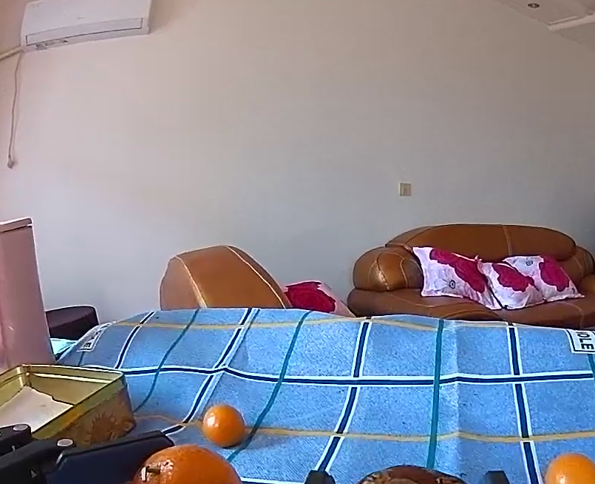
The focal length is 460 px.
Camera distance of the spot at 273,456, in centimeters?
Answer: 32.3 centimeters or so.
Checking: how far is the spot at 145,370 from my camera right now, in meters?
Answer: About 0.501 meters from the camera.
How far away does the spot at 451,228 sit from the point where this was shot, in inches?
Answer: I'd estimate 116.0 inches.
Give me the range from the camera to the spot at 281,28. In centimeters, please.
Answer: That's 274.2 centimeters.
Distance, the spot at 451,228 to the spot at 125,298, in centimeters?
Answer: approx 212.0 centimeters
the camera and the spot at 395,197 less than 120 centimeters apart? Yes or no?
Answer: No
